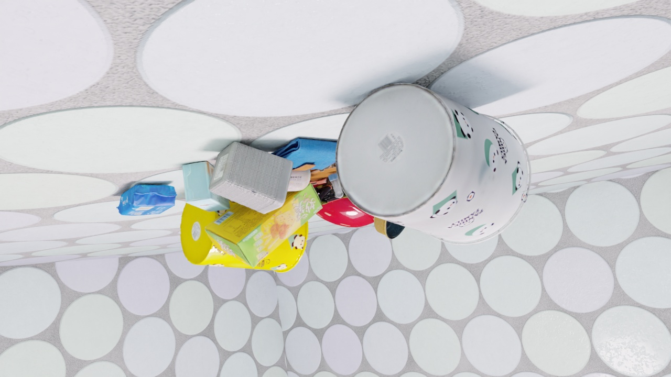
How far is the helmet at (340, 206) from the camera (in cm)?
126.4
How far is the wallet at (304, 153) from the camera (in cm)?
91.6
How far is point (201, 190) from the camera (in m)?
0.96
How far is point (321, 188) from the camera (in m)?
1.12
